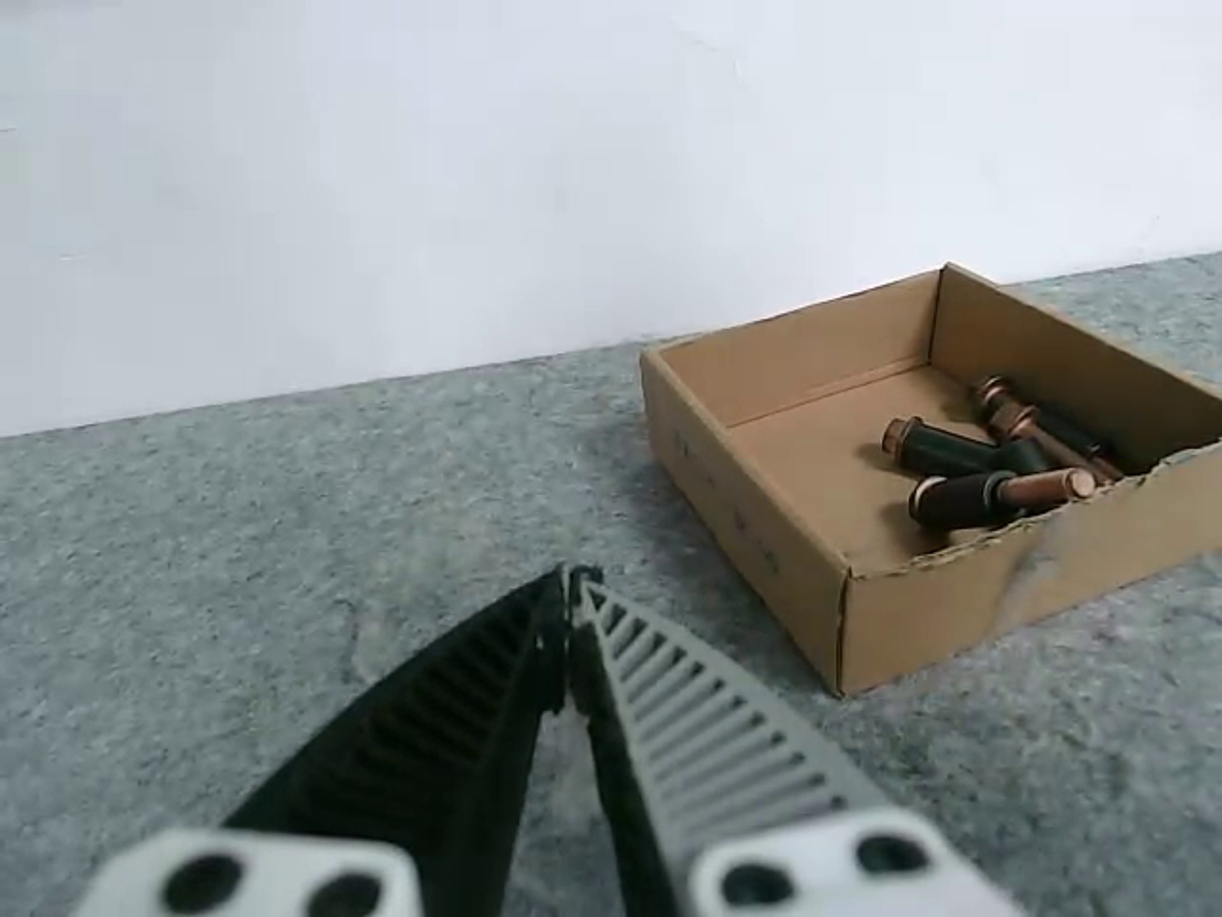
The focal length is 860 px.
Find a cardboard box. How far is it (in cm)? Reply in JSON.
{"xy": [764, 507], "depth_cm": 26.1}
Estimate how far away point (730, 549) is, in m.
0.301
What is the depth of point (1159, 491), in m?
0.256
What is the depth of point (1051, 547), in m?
0.250
